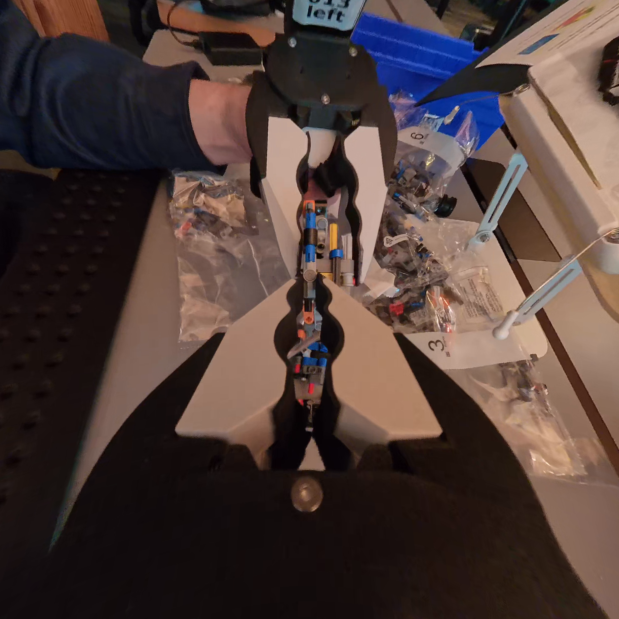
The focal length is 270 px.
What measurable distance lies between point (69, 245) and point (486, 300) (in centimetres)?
45.4

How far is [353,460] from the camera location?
0.237 meters

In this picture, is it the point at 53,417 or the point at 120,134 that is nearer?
the point at 53,417

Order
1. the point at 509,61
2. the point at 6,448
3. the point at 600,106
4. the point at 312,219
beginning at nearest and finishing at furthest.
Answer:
the point at 312,219, the point at 6,448, the point at 600,106, the point at 509,61

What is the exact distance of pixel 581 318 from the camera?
38.5 centimetres

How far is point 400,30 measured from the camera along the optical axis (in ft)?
1.751

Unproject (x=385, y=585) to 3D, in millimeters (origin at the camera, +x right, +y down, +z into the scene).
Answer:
(11, 40, 40)

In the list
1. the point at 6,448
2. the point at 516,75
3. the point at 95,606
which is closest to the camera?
the point at 95,606

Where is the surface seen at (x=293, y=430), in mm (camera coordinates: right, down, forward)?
(-14, 106, 239)

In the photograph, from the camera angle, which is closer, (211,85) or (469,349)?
(211,85)

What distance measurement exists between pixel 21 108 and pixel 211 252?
204 mm

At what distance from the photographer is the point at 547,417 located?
0.273 metres

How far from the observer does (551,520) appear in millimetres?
252

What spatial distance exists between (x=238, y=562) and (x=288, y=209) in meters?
0.153

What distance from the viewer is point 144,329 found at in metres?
0.259

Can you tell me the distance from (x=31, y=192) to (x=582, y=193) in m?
0.641

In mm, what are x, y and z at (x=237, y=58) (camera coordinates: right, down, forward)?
(-138, -484, 516)

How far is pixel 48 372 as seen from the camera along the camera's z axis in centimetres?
20.9

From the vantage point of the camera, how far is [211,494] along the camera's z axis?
49 mm

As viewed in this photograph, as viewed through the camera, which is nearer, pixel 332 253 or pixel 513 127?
pixel 332 253

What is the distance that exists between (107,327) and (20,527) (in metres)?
0.139

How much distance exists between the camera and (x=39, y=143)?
10.71 inches

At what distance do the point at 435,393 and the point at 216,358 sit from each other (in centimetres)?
6.4
